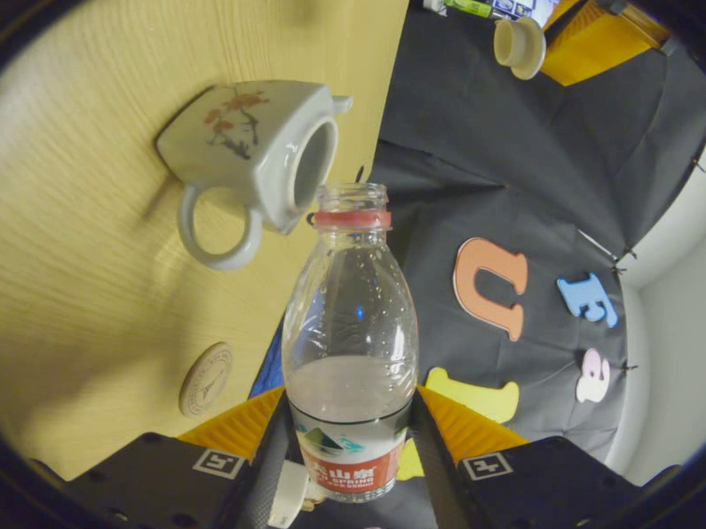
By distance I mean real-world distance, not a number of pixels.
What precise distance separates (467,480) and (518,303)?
824 millimetres

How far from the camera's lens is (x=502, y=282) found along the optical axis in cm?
75.5

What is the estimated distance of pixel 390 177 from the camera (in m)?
0.811

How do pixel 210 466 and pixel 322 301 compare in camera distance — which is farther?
pixel 322 301

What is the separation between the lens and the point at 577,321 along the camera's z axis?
28.95 inches

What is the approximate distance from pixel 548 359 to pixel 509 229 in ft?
1.507

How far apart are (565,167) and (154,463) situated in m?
1.142

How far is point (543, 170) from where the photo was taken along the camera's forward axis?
789mm

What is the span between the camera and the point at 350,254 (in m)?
0.110

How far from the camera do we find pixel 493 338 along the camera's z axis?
2.281ft

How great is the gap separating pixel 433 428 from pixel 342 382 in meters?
0.044

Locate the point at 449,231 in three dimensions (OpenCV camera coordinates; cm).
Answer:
(26.9, -10.9, 78.1)

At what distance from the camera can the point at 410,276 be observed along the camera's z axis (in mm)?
751

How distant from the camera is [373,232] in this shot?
0.111m

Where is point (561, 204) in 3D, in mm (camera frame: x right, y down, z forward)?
(751, -263, 846)

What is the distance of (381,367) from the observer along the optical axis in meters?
0.105

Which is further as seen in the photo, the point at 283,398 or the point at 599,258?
the point at 599,258

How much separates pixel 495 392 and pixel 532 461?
2.263 ft

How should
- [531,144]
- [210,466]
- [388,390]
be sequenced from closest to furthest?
1. [210,466]
2. [388,390]
3. [531,144]

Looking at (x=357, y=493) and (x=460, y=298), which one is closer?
(x=357, y=493)

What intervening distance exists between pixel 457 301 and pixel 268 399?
69.3cm

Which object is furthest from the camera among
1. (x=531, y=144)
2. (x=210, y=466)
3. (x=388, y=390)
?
(x=531, y=144)

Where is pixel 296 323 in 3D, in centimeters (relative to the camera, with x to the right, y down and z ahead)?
(-2.2, 2.6, 11.0)
